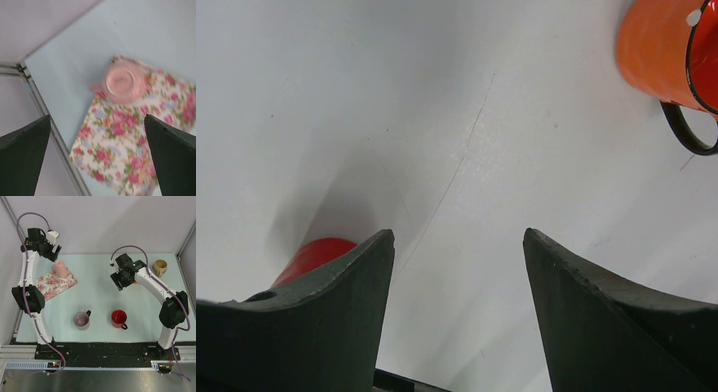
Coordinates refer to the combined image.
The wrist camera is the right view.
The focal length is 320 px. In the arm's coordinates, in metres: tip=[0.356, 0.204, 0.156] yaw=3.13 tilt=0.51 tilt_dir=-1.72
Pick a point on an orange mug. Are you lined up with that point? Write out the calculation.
Orange mug: at (657, 49)
Spot straight below the gripper: (448, 156)
Gap right in the image ≈ 0.133 m
Gap up in the image ≈ 0.083 m
Image right, in the arm's axes = (cos(yaw), sin(yaw)) = (cos(3.13), sin(3.13)) = (-1.000, 0.012)
Image up, in the arm's axes = (-sin(yaw), cos(yaw)) = (-0.012, -1.000)
Move = gap right · image right + gap up · image up = 0.133 · (-1.000, 0.012) + 0.083 · (-0.012, -1.000) = (-0.134, -0.081) m
Target = tip + move = (0.356, 0.204) + (-0.134, -0.081) = (0.222, 0.123) m
Distance to move = √((-0.134)² + (-0.081)²) = 0.157 m
Lined up (within 0.02 m)? 0.157 ≥ 0.02, so no
